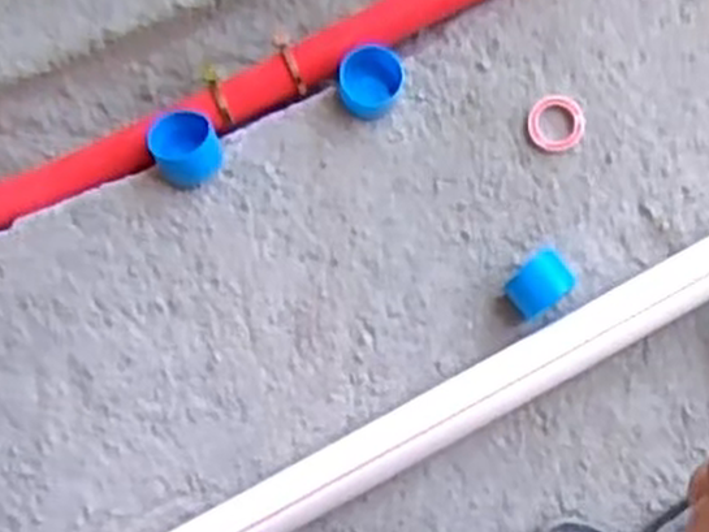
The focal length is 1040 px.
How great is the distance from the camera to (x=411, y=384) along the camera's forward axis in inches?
18.49

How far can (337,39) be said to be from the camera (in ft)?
1.575

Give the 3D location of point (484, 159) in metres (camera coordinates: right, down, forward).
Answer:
(0.060, -0.049, 0.478)

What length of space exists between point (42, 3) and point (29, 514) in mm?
228

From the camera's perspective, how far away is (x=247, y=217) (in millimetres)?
476

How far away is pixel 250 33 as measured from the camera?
0.506 metres

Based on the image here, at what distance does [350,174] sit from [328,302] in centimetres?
5.9

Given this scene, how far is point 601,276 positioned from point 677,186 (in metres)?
0.055

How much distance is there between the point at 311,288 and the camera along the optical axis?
1.550 ft

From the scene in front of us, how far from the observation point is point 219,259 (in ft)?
1.558

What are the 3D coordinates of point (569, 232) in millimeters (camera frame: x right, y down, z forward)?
(99, -16, 474)

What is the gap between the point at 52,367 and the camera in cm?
47.1

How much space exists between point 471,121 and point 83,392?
0.212 m

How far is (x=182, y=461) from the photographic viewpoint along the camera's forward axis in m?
0.467

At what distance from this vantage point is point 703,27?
1.574 feet

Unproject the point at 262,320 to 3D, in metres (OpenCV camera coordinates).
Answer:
(-0.041, 0.025, 0.472)

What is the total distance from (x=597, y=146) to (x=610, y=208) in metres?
0.030

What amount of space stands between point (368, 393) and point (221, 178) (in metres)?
0.117
